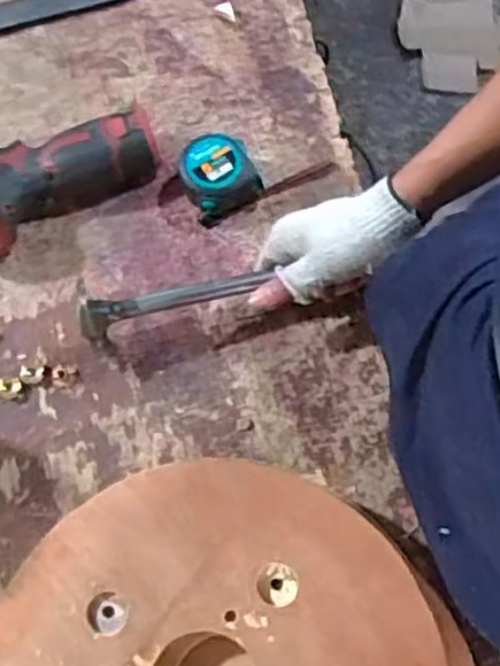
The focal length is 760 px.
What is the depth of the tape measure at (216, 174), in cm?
65.1
